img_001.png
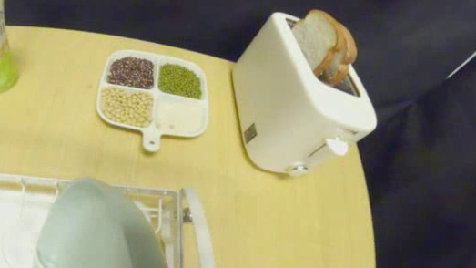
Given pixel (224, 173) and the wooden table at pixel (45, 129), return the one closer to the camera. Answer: the wooden table at pixel (45, 129)
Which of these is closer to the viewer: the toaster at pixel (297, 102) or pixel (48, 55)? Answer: the toaster at pixel (297, 102)
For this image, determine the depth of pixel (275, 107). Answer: 40.0 cm
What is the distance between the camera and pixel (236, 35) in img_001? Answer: 60.7 cm
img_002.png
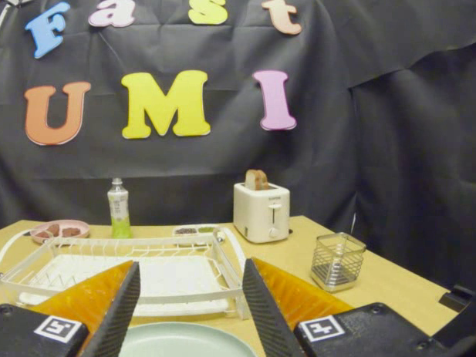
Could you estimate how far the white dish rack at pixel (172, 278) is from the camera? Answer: 45.5 cm
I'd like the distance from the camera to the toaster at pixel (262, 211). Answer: 68.8 cm
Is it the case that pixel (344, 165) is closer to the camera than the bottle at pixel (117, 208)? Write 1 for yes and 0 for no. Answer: 0
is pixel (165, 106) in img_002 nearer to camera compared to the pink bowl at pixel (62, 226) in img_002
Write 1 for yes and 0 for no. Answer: 0
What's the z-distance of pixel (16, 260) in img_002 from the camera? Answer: 39.9 cm
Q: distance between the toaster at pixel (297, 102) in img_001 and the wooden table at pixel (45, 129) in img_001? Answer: 32.8 cm
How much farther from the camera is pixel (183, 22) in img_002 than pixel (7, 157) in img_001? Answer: 61.4 cm
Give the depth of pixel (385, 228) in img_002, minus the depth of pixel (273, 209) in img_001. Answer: 51.1 cm
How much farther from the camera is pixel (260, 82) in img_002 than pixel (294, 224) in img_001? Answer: 56.3 cm
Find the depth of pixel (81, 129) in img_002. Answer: 83.0 cm
